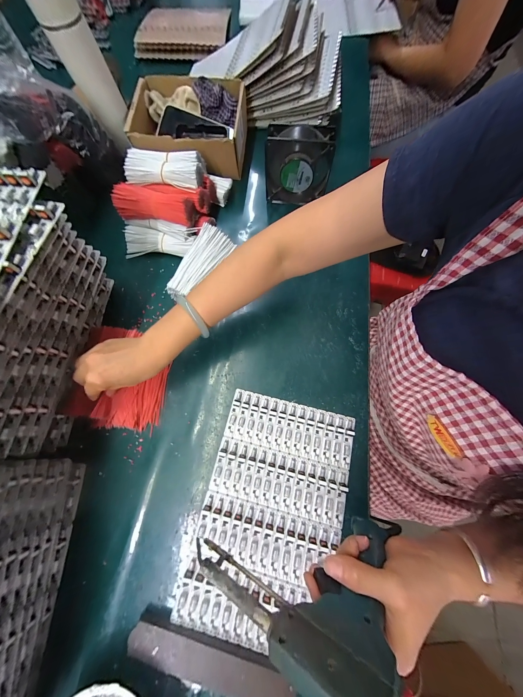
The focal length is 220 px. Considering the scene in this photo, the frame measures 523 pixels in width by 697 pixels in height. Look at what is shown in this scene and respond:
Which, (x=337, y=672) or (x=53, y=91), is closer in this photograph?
(x=337, y=672)

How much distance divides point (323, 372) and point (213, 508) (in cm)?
26.0

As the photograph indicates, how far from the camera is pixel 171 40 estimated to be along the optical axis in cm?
57.7

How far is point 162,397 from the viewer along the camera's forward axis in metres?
0.36

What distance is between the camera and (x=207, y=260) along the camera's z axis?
41.0 centimetres

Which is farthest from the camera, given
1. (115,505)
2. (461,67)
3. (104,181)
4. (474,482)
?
(461,67)

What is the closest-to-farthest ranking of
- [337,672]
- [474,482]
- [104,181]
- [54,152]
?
[337,672] → [474,482] → [54,152] → [104,181]

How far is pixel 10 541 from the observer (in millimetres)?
239

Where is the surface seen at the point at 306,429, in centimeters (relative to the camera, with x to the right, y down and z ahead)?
(7.1, 12.7, 34.5)

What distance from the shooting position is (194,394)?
367 millimetres

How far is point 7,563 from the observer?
234 mm

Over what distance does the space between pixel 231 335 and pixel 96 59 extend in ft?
1.58

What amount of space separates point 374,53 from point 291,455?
1.13 metres

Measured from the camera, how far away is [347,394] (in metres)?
0.36

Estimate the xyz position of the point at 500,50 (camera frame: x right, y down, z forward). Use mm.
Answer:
(692, -863, 635)

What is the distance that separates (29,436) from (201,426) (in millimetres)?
207

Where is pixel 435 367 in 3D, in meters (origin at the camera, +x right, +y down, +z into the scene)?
(0.152, 0.016, 0.192)

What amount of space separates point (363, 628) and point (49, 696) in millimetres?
401

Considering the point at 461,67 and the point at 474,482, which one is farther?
the point at 461,67

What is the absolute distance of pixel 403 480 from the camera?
0.38 metres

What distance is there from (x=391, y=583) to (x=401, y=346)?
20.9 cm

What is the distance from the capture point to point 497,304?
16.5 centimetres

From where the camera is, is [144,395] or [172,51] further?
[172,51]
